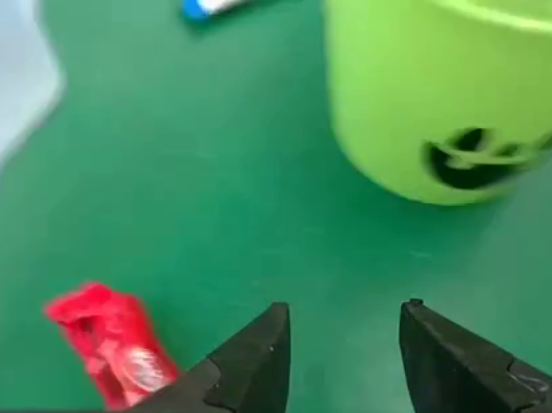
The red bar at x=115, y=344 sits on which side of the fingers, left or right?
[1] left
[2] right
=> [1] left
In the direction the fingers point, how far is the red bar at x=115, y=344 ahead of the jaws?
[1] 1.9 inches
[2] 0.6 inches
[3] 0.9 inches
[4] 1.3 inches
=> [1] 1.9 inches
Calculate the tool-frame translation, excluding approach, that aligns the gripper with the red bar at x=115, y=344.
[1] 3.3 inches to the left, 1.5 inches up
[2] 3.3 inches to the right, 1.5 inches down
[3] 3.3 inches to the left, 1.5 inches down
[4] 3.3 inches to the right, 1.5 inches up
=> [3] 3.3 inches to the left, 1.5 inches down
